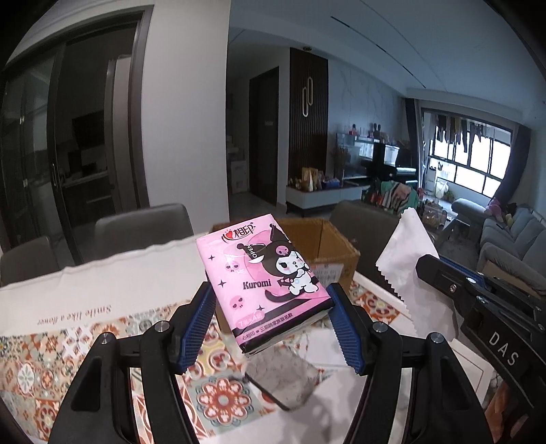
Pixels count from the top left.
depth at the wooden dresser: Not in this picture.
pink Kuromi tissue pack visible: Yes.
extra depth of the spot at (249, 205) over the spot at (350, 370): 290.7 cm.
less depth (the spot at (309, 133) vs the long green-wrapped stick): Can't see any long green-wrapped stick.
depth at the open cardboard box: 41.5 cm.
